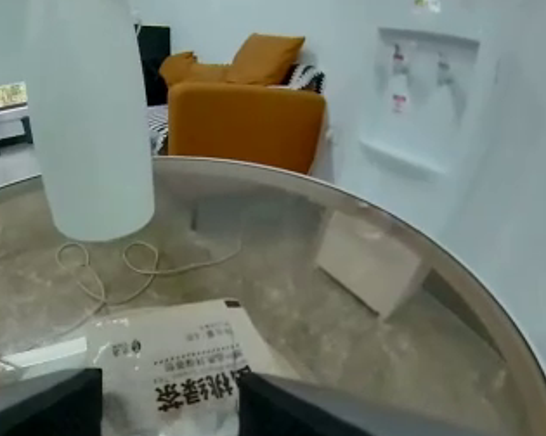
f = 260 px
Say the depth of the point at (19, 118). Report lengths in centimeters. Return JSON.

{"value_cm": 183.8}

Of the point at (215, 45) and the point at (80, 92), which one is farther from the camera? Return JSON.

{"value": "point at (215, 45)"}

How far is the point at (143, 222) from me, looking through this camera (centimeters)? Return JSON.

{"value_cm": 19.9}

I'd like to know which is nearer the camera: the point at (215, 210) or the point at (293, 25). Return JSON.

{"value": "point at (215, 210)"}

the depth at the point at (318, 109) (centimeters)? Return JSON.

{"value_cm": 118.0}

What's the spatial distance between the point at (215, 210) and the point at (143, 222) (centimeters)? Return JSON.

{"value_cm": 12.2}

